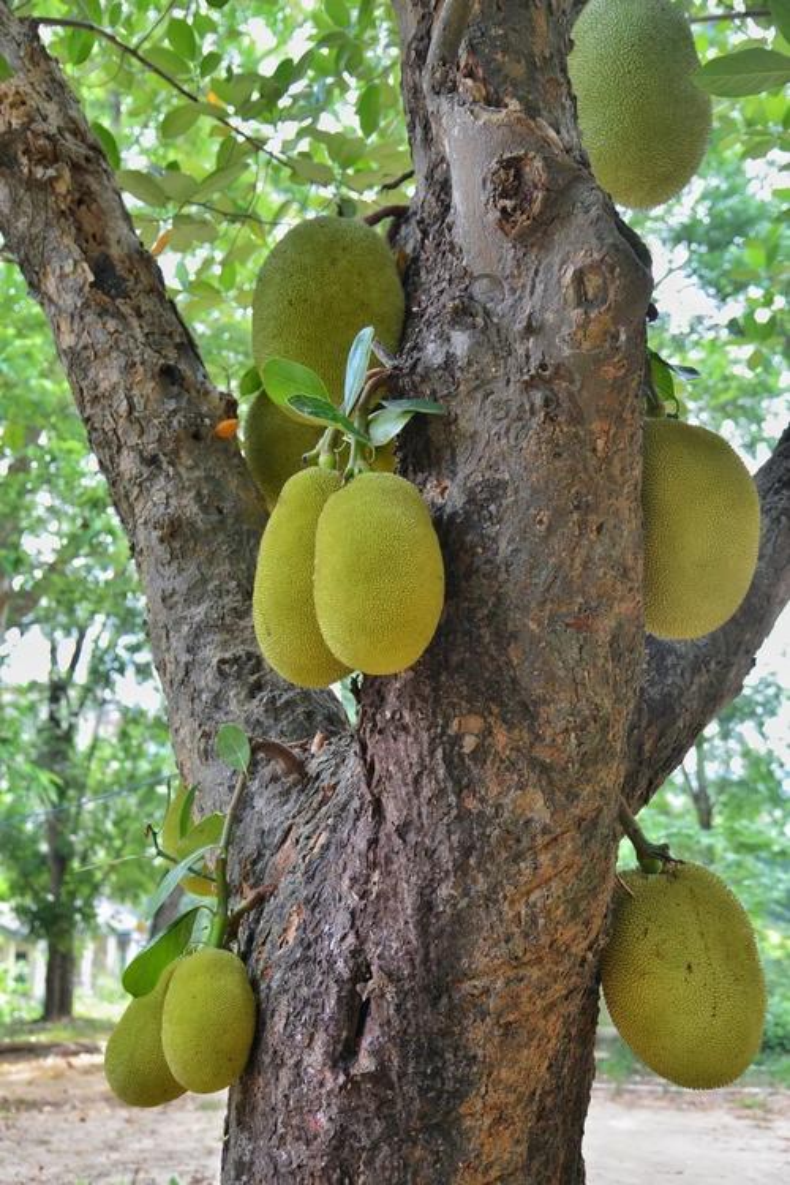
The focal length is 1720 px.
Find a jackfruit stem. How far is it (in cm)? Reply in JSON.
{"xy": [223, 866], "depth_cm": 250.5}
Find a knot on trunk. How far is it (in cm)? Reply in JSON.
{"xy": [519, 191], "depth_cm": 218.8}
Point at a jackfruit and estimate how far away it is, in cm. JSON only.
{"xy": [684, 977], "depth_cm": 231.4}
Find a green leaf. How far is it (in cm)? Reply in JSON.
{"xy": [158, 955], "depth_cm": 249.2}
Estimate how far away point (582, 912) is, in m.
2.161
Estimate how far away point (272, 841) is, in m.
2.563
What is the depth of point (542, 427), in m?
2.139
